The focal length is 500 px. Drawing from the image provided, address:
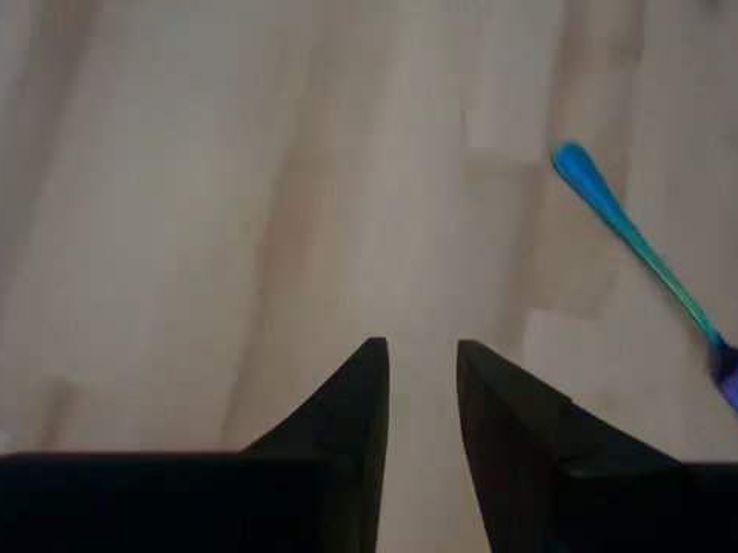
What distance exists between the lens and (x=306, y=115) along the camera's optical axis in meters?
0.264

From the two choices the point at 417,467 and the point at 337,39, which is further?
the point at 337,39

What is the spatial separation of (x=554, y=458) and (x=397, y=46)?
26.0 cm

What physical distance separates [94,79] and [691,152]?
12.91 inches

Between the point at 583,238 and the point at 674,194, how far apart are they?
6.2cm

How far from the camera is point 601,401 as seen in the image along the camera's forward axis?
0.832ft

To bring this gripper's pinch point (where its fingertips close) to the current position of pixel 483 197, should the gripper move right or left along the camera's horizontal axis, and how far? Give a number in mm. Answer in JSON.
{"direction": "right", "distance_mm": 47}

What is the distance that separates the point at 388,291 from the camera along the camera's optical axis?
25.4 centimetres

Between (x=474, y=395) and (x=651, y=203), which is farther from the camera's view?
(x=651, y=203)

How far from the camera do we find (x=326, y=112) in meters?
0.266

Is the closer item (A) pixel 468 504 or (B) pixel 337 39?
(A) pixel 468 504

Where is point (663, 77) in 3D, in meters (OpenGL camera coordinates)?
(0.173, 0.117, -0.284)

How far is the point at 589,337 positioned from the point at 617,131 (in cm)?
11.9

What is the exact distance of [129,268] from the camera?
24.7 cm

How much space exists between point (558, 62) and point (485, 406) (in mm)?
258

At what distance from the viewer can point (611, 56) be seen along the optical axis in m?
0.284

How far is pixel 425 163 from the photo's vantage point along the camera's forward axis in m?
0.265

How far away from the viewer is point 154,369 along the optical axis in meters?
0.240

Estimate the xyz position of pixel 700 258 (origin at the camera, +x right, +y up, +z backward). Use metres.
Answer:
(0.185, 0.010, -0.269)

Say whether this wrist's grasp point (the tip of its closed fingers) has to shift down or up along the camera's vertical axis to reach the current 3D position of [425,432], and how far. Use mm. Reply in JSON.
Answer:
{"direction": "down", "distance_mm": 57}

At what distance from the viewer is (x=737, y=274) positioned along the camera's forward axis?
0.884 ft

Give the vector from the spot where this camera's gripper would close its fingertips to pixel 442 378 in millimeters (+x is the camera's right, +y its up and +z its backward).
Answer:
(22, -31, -141)

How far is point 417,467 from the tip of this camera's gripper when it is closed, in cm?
15.3

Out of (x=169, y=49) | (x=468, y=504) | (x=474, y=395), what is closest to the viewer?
(x=474, y=395)

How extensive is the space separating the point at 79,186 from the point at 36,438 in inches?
4.76

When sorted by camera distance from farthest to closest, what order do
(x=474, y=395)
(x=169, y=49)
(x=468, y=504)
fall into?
(x=169, y=49) > (x=468, y=504) > (x=474, y=395)

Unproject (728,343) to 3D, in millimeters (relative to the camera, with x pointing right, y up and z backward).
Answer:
(197, -37, -263)
